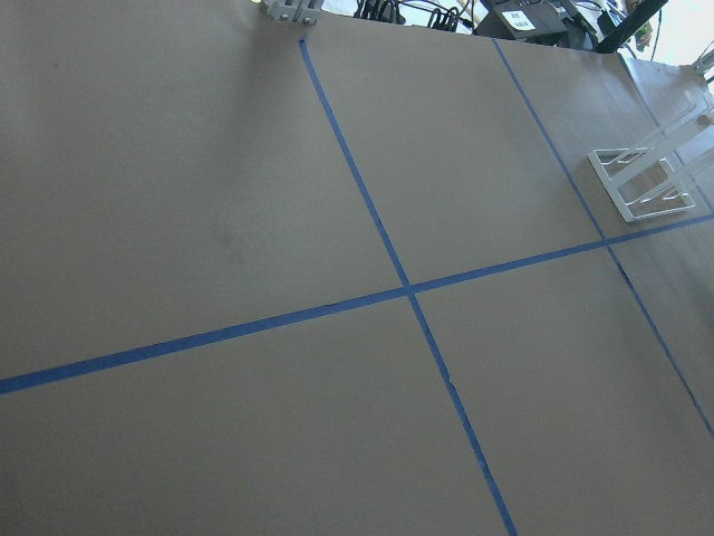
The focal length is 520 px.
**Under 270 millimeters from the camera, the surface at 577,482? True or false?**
false

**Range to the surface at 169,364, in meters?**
It's about 0.405 meters away.

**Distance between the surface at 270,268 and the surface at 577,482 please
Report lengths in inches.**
They're about 15.4 inches apart.

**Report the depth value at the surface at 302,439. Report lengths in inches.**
Approximately 16.9 inches.

